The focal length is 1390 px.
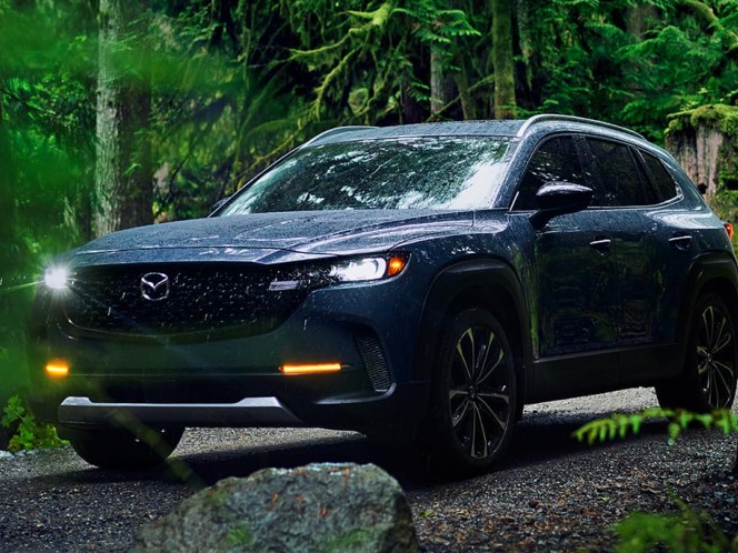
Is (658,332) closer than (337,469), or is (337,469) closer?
(337,469)

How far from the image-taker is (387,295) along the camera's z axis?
6269 mm

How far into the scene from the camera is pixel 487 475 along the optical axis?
7064 mm

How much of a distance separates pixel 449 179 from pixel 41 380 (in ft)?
7.93

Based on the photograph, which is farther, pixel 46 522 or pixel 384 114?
pixel 384 114

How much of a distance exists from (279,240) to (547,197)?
5.57 feet

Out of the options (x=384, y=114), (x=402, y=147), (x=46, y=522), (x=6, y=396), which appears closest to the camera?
(x=46, y=522)

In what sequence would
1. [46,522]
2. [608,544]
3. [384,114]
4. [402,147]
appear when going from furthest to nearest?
[384,114], [402,147], [46,522], [608,544]

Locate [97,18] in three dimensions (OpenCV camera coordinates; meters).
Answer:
(-2.72, -2.59, 13.90)

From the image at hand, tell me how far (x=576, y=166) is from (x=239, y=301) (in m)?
2.88

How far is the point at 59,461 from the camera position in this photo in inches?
347

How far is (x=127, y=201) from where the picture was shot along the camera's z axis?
1862 centimetres

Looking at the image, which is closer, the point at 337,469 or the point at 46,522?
the point at 337,469

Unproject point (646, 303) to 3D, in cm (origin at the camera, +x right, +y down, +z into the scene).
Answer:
(170, 17, 849)

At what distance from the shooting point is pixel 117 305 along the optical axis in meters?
6.64

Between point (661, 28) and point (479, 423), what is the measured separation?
1647 centimetres

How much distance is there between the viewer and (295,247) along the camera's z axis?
6.32 metres

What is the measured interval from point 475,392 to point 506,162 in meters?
1.44

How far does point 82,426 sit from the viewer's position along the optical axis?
695 cm

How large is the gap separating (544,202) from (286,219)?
1.43m

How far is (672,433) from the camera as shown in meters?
3.47

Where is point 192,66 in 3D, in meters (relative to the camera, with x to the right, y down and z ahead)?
(-2.66, -3.18, 20.95)

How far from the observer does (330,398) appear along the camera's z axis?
621cm
